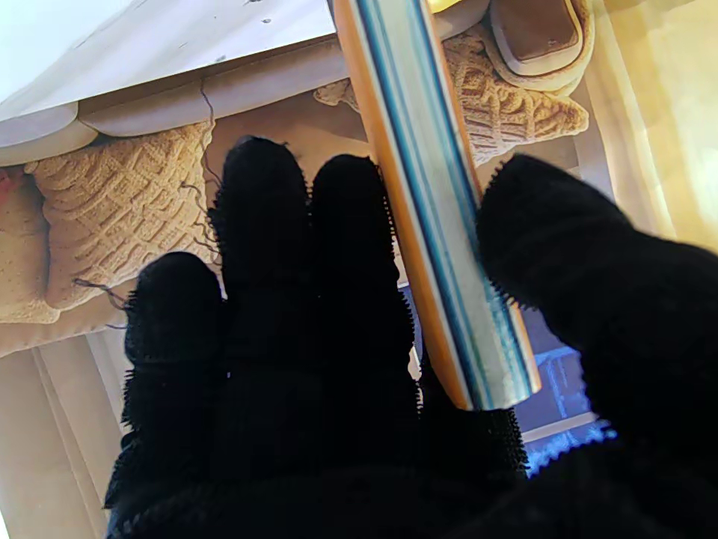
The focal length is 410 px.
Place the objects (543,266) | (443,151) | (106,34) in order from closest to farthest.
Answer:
(543,266)
(443,151)
(106,34)

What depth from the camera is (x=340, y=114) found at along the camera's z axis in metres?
0.508

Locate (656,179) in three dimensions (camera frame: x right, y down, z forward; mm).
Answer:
(363, -110, 488)

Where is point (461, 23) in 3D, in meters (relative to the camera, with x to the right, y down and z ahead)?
(0.127, -0.304, 0.501)

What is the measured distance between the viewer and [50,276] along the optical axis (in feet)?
1.667

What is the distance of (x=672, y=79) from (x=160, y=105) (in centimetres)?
63.1

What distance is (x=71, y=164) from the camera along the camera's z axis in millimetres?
515

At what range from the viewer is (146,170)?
0.514 meters

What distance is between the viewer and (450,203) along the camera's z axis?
0.093m

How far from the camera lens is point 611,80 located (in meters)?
0.492

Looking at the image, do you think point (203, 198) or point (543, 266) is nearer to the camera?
point (543, 266)

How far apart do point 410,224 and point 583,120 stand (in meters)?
0.502

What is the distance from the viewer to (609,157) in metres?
0.487

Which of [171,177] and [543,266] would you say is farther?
[171,177]

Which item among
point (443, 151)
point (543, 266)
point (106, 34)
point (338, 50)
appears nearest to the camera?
point (543, 266)

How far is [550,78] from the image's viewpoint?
0.495 m

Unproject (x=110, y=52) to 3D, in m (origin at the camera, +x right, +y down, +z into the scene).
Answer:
(-0.195, -0.170, 0.323)

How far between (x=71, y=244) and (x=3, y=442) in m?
0.239

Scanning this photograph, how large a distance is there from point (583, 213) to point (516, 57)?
0.521 metres

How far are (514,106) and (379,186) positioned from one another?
47.4cm

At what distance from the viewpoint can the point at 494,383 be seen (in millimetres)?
93

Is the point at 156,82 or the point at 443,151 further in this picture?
the point at 156,82

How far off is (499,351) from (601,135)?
0.508 metres
